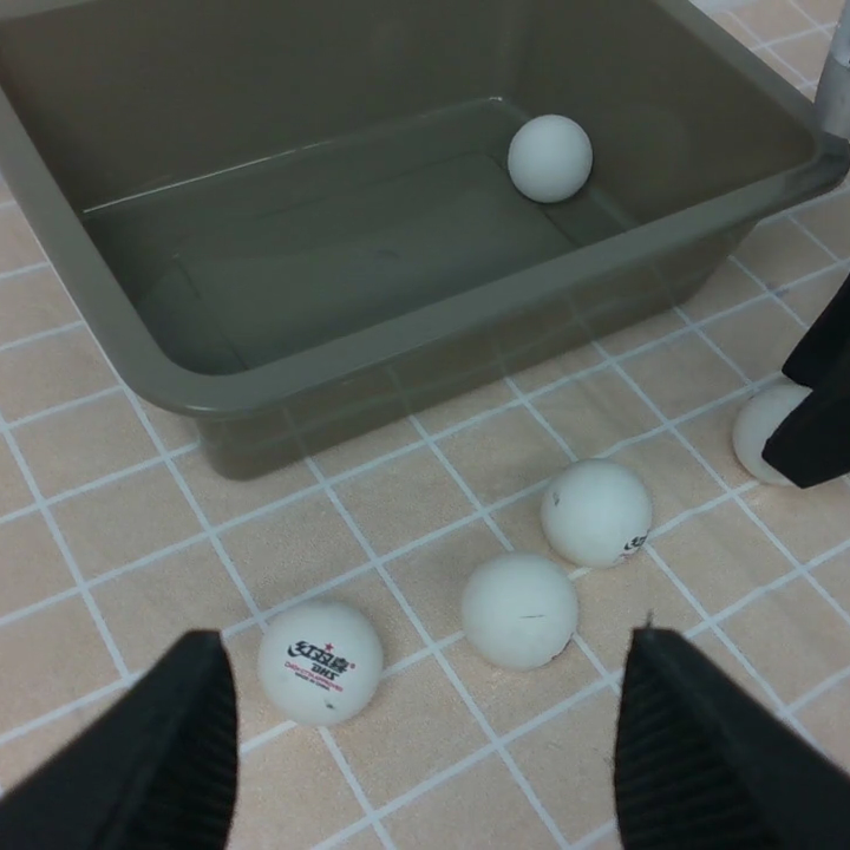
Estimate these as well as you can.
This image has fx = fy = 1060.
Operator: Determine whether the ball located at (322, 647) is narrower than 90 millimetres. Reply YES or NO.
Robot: YES
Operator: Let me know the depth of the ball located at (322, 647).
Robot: 317 millimetres
